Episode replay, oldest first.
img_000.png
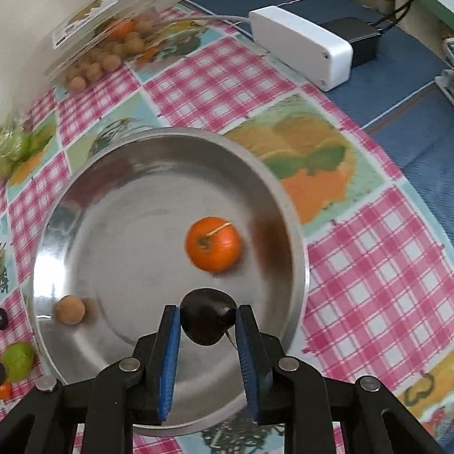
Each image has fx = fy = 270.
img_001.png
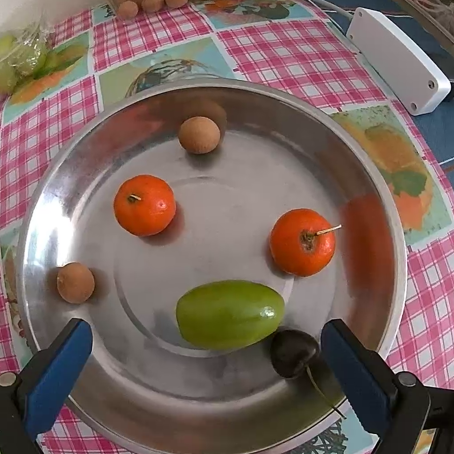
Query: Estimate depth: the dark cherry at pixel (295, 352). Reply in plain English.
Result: Its depth is about 13.2cm.
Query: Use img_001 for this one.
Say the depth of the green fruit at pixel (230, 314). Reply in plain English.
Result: 12.9cm or so.
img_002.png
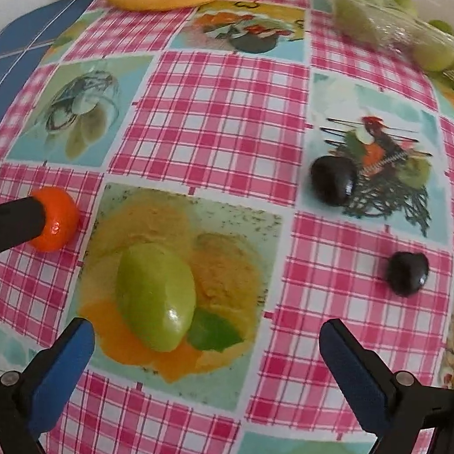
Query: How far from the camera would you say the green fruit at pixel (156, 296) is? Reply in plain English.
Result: Looks like 11.9cm.
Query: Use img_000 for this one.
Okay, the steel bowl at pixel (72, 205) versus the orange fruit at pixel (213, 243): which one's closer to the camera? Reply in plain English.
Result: The orange fruit is closer.
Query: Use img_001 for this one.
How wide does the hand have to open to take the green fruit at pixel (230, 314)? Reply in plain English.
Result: I'd put it at 3.7cm.
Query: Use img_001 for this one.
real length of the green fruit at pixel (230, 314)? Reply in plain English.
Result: Roughly 5.6cm.
